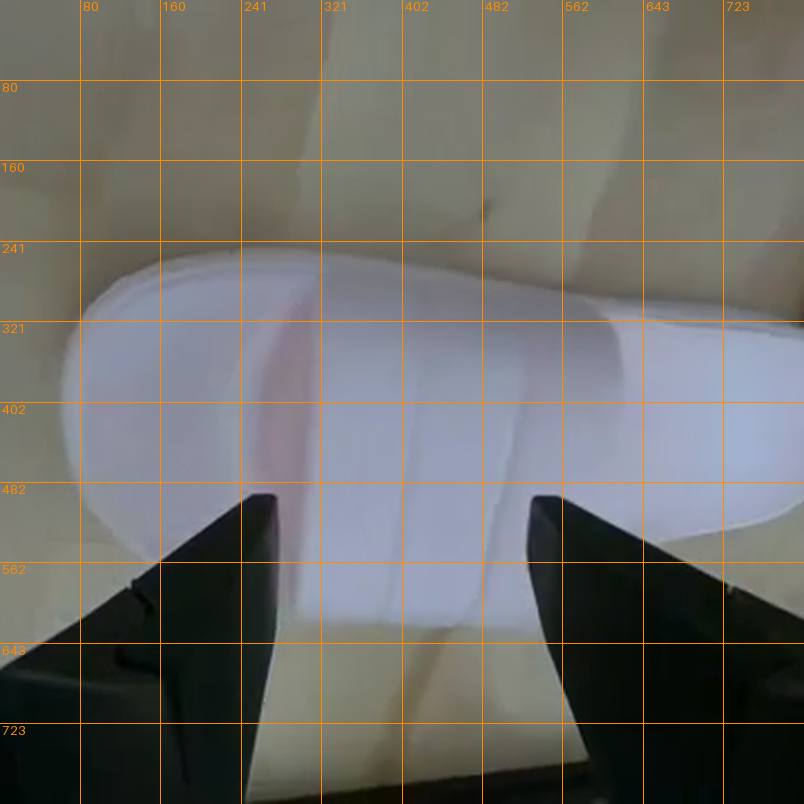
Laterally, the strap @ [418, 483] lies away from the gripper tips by 0.6 cm right.
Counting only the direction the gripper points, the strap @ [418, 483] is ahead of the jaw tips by 5.1 cm.
